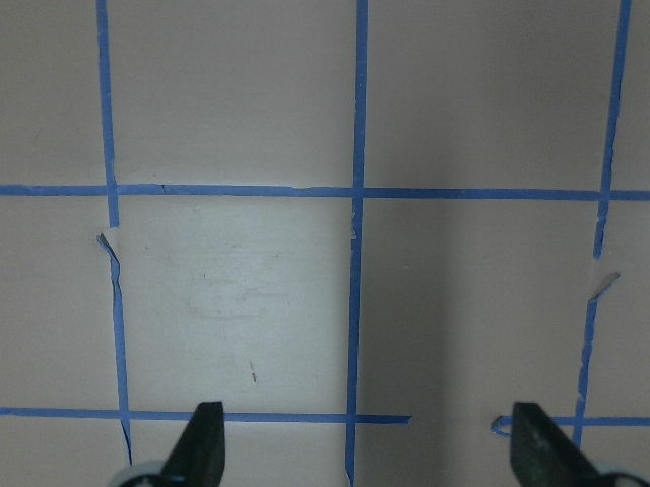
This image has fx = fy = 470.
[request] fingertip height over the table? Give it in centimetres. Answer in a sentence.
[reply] To bring its tips level with the table, the hand must descend 31.6 cm.
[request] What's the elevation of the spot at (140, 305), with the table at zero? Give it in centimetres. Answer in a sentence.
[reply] Measured up from the table, the spot at (140, 305) is at 0.0 cm.
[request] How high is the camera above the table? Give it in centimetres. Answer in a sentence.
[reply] The camera is 46.4 cm above the table.
